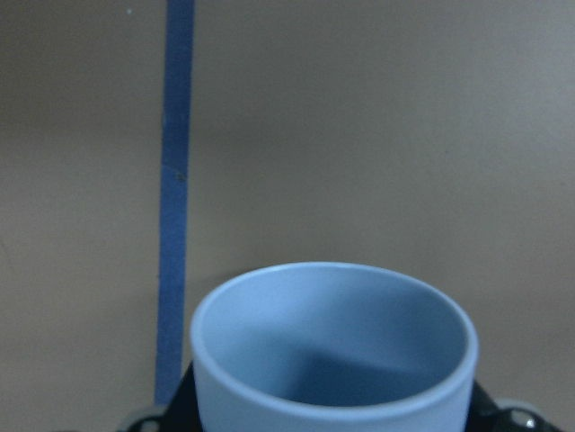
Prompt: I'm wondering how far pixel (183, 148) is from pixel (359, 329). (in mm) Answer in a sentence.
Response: The estimated distance from pixel (183, 148) to pixel (359, 329) is 96mm.

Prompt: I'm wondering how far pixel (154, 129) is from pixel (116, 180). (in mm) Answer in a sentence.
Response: The estimated distance from pixel (154, 129) to pixel (116, 180) is 24mm.

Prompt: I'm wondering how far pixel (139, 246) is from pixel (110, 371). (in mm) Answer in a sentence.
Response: The estimated distance from pixel (139, 246) to pixel (110, 371) is 51mm.

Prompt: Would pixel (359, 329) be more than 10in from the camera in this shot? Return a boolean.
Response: False

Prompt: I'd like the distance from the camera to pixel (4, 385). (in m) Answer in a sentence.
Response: Looking through the camera, pixel (4, 385) is about 0.161m away.

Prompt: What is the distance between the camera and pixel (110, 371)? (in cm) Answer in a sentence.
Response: In this image, the depth of pixel (110, 371) is roughly 16.4cm.

